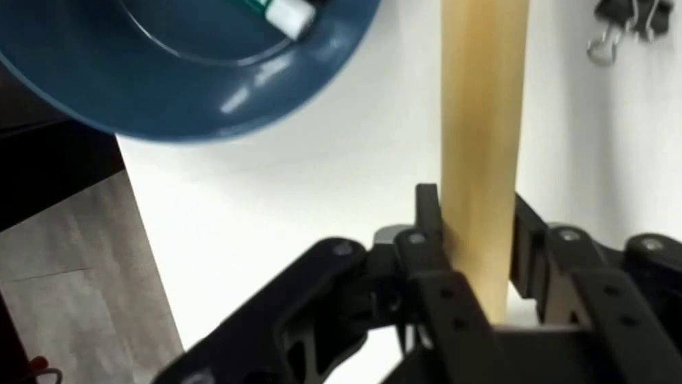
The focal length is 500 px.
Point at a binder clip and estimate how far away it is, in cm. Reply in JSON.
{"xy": [632, 9], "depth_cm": 22.5}
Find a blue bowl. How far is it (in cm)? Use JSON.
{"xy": [150, 55], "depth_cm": 23.9}
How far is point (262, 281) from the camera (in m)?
0.292
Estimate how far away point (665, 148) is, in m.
0.247
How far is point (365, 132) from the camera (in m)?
0.257
